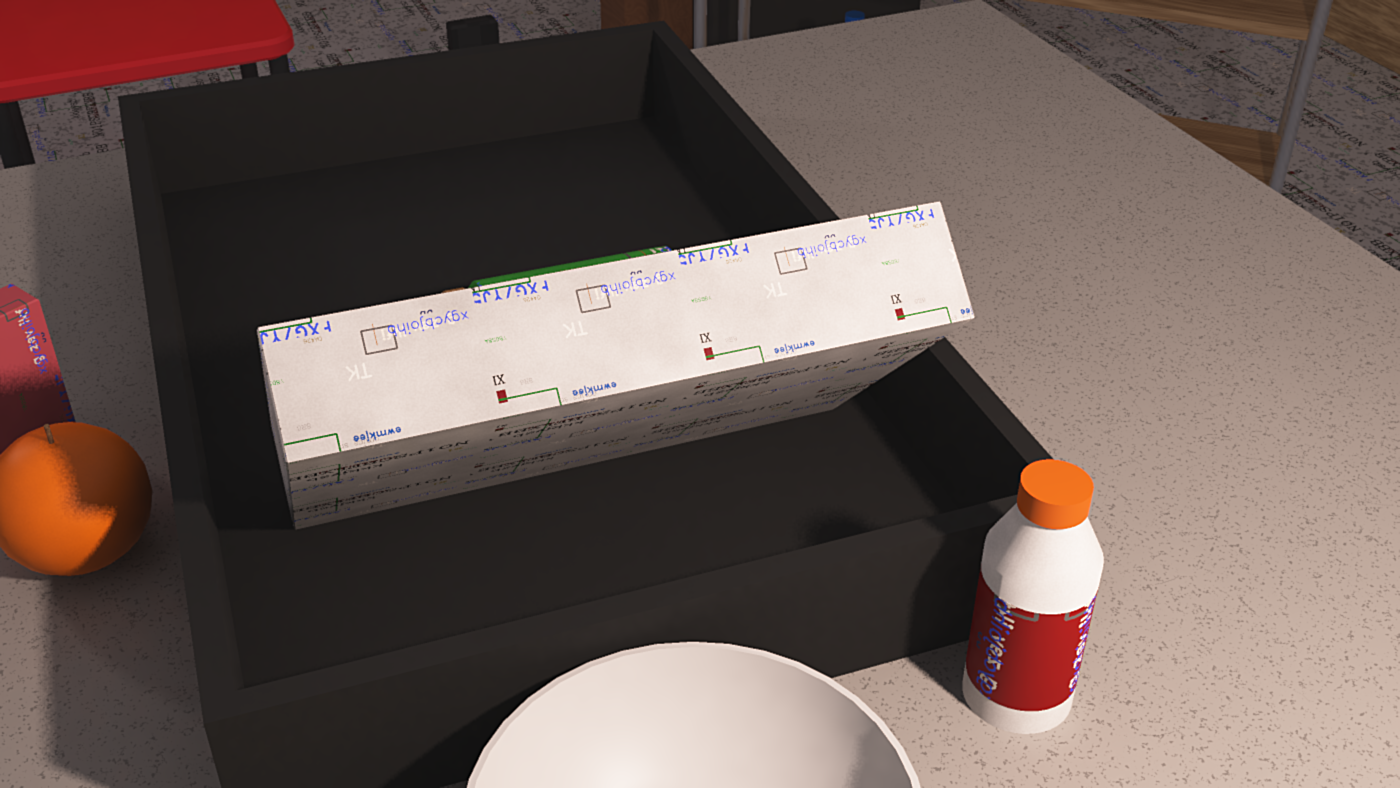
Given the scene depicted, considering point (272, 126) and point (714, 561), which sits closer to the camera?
point (714, 561)

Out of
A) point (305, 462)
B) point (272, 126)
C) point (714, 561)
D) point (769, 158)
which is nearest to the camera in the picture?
point (305, 462)

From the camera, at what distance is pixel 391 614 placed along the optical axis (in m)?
0.74

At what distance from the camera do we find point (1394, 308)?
971mm

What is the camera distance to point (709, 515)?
0.80 m

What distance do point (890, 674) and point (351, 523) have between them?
292 millimetres

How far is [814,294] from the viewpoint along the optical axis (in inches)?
26.35

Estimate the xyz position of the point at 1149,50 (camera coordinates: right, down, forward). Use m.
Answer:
(0.974, -0.744, 3.255)

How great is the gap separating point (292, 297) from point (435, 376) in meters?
0.38

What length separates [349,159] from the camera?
1.11m

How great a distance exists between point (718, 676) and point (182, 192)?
632 mm

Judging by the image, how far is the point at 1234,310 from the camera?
0.97 metres

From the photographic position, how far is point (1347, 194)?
8.995 feet

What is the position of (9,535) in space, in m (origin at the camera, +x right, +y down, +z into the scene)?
(-0.332, 0.068, 0.722)

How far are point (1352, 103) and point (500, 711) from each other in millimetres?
2882

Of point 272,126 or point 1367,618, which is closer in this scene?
point 1367,618

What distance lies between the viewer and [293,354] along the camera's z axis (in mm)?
608
